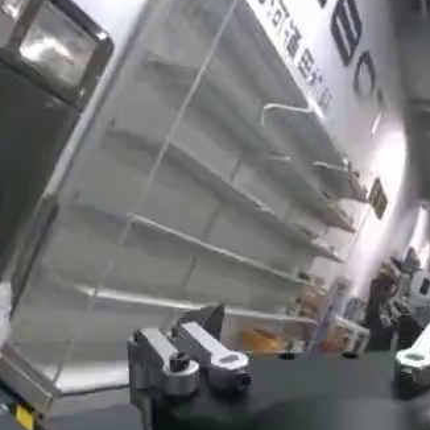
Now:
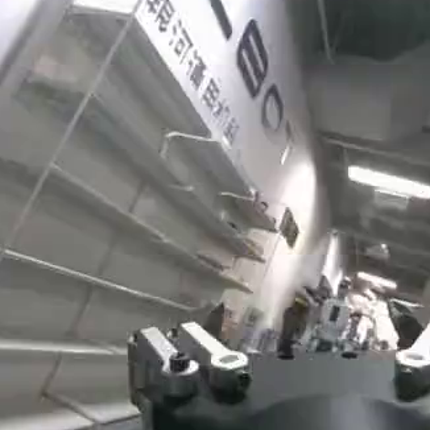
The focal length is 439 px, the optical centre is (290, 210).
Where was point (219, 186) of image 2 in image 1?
[313, 156]
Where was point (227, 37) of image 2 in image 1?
[322, 4]
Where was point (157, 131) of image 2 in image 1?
[256, 102]
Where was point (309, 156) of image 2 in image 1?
[400, 124]
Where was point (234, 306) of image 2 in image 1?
[323, 274]
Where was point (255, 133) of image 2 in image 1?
[347, 102]
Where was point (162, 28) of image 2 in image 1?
[261, 0]
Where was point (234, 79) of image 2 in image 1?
[328, 48]
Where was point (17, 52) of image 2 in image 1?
[137, 33]
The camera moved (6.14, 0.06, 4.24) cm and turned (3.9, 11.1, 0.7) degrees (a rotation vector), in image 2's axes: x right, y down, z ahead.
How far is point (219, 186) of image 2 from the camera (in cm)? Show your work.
Match in image 1: (313, 156)
Lens distortion: small
Without the rotation = (313, 156) rotated by (-3.9, -11.1, -0.7) degrees = (227, 186)
Shift in x = 227 - 219 = 8 px, too small to triangulate
Estimated depth ~ 372.6 cm
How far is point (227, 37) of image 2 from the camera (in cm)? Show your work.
Match in image 1: (322, 4)
Lens distortion: small
Without the rotation = (322, 4) rotated by (-3.9, -11.1, -0.7) degrees = (235, 39)
Shift in x = 235 - 227 = 8 px, too small to triangulate
Estimated depth ~ 337.4 cm
